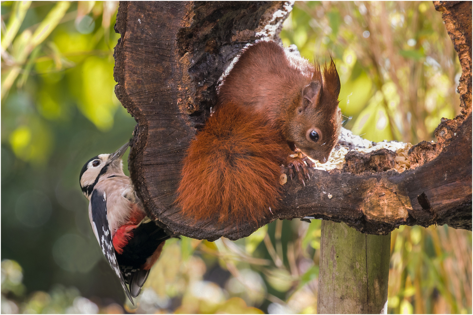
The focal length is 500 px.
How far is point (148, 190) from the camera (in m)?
0.481
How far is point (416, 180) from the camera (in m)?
0.449
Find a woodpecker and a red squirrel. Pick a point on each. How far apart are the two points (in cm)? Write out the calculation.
Woodpecker: pixel (121, 221), depth ≈ 61.4 cm
Red squirrel: pixel (260, 134), depth ≈ 50.7 cm
Difference in the image plane ≈ 19.4 cm
Depth difference = 61.4 - 50.7 = 10.7 cm
Total distance = sqrt(difference in the image plane^2 + depth difference^2) = sqrt(19.4^2 + 10.7^2) = 22.2 cm
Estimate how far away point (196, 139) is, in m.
0.490
